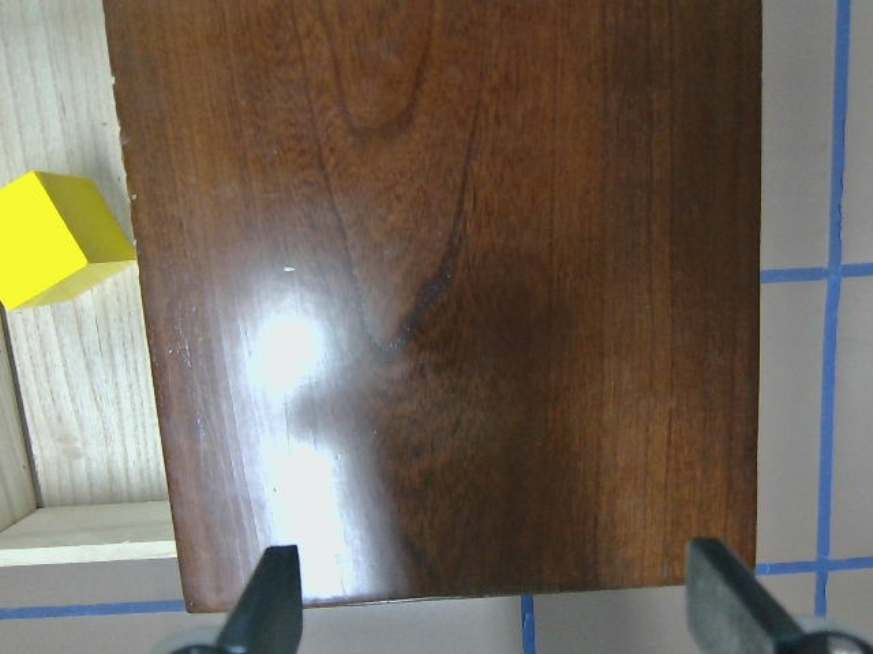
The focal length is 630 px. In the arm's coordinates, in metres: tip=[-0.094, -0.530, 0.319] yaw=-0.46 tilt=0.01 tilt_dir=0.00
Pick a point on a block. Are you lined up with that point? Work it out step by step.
Block: pixel (55, 237)
Where the gripper would land: (469, 433)
Error right in the picture: about -0.193 m
Error up in the picture: about 0.090 m
Picture right, in the arm's axes = (cos(yaw), sin(yaw)) = (cos(-0.46), sin(-0.46)) = (0.896, -0.444)
Picture up, in the arm's axes = (-sin(yaw), cos(yaw)) = (0.444, 0.896)
Move = error right * picture right + error up * picture up = -0.193 * (0.896, -0.444) + 0.090 * (0.444, 0.896) = (-0.133, 0.166) m
New position = tip + move = (-0.094, -0.530) + (-0.133, 0.166) = (-0.227, -0.364) m
Distance to move = sqrt((-0.133)^2 + 0.166^2) = 0.213 m
Lined up (within 0.02 m)? 0.213 >= 0.02, so no
